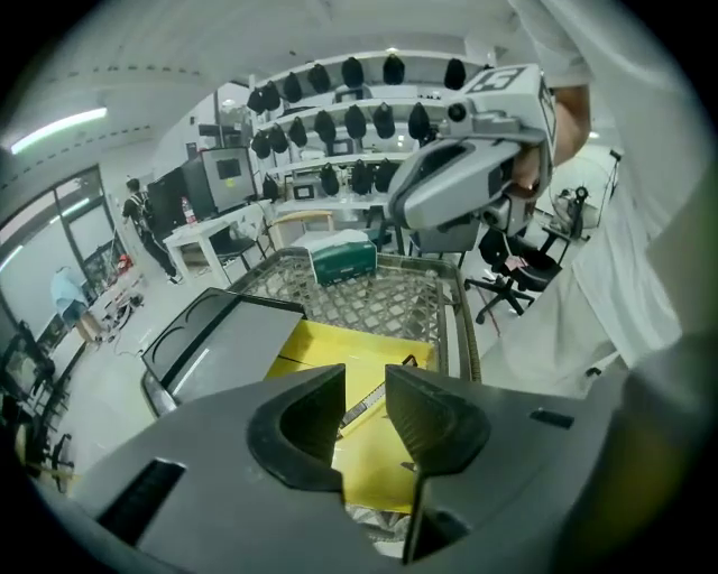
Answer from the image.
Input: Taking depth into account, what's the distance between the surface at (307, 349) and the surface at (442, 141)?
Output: 32 cm
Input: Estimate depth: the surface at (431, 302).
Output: 36 cm
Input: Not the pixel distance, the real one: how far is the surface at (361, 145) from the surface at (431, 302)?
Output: 157 cm
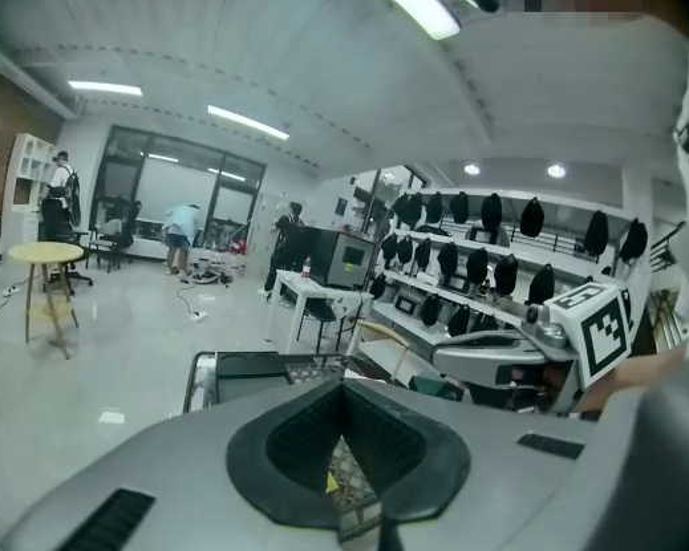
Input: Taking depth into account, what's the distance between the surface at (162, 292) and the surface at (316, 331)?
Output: 212 cm
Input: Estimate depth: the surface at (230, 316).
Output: 212 cm
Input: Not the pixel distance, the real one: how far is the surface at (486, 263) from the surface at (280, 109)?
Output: 292 cm
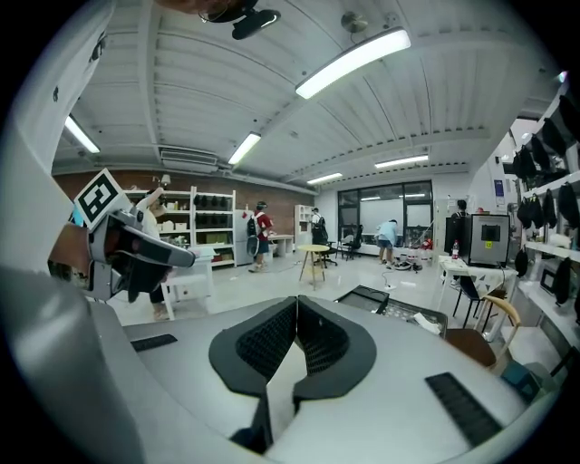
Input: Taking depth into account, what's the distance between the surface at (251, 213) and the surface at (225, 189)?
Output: 109 cm
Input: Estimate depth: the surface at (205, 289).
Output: 187 cm
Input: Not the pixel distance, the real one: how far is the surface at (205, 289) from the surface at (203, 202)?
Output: 195 cm
